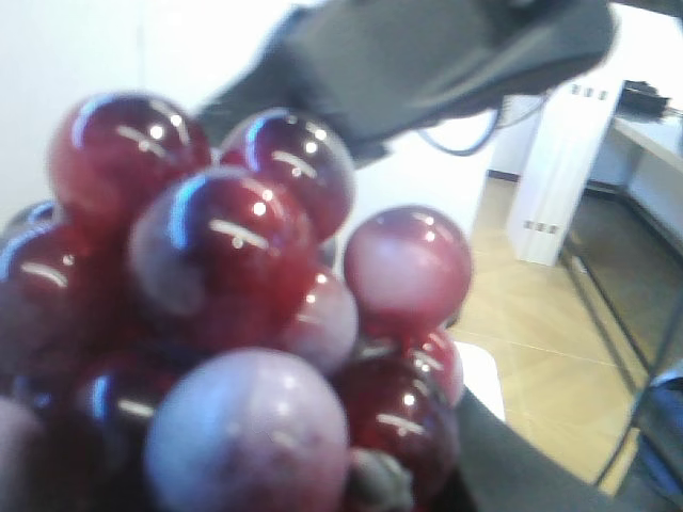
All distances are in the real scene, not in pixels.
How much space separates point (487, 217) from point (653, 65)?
4.126 feet

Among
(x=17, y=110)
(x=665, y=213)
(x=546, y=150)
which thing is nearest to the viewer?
(x=17, y=110)

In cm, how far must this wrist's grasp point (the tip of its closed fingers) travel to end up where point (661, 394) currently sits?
36.2

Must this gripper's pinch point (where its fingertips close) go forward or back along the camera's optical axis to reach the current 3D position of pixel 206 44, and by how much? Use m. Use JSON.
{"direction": "forward", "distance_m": 0.689}

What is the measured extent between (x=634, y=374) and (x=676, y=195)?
1539mm

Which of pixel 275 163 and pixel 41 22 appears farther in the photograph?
pixel 41 22

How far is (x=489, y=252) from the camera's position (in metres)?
2.385

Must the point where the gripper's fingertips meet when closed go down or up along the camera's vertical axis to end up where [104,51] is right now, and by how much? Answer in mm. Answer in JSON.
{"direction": "up", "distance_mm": 326}

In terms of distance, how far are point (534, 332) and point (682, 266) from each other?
4.094 ft

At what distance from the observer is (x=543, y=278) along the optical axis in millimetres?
2231

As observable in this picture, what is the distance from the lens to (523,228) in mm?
2430

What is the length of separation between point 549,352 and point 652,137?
1005mm

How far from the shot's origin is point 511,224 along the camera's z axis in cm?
256.8

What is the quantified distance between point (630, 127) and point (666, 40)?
971 mm

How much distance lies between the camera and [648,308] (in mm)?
2129

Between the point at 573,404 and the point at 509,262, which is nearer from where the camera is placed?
the point at 573,404

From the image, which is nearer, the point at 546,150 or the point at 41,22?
the point at 41,22

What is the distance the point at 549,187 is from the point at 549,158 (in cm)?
12.9

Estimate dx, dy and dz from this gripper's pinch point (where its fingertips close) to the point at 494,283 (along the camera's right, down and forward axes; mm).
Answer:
(618, 148, 2013)

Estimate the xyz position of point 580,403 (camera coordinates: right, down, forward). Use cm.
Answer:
(69.4, 48.0, 154.3)

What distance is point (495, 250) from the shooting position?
2419 millimetres

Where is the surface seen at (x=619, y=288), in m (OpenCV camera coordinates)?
(1.184, 0.212, 2.258)

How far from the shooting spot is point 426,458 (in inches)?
2.81

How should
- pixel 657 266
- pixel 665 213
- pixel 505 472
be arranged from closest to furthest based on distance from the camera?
pixel 505 472 → pixel 657 266 → pixel 665 213

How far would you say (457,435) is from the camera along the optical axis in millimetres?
78

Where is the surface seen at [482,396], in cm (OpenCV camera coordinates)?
(16.4, 18.3, 61.5)

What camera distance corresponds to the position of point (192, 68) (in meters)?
0.826
